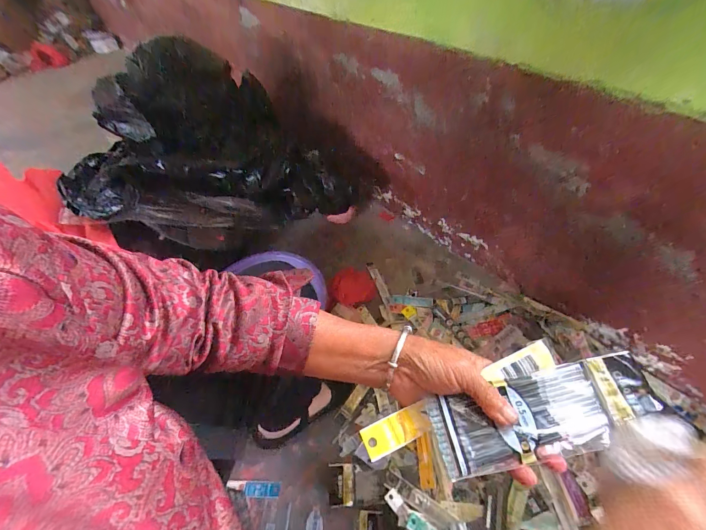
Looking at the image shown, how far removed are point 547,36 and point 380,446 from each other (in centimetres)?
104.9

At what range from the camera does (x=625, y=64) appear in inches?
36.12

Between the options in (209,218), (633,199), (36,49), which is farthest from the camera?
(36,49)

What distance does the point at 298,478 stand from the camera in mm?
634

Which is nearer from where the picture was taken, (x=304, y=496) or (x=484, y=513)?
(x=484, y=513)

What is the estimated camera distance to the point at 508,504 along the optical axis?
542mm

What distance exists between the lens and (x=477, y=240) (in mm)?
873

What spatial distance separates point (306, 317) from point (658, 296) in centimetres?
71.0

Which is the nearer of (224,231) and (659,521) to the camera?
(659,521)

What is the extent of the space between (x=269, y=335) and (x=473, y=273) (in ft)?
2.430

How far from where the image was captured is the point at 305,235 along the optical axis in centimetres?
106.4

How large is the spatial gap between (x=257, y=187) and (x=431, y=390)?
650 mm

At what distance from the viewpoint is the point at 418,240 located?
1012 mm

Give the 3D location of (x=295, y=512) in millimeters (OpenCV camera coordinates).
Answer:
(-106, 454, 601)

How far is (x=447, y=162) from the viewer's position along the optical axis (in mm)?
876

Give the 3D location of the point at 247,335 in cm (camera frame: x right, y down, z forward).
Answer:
(-9.2, 6.2, 28.8)

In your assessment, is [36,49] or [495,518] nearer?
[495,518]

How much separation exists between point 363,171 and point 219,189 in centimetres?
44.7

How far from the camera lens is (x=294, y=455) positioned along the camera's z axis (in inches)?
25.90

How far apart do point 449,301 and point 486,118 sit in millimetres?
437

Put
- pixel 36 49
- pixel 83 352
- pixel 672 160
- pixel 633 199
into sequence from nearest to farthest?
pixel 83 352
pixel 672 160
pixel 633 199
pixel 36 49

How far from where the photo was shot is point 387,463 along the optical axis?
2.030 feet

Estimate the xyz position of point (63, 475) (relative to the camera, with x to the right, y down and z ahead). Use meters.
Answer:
(-0.118, 0.086, 0.134)
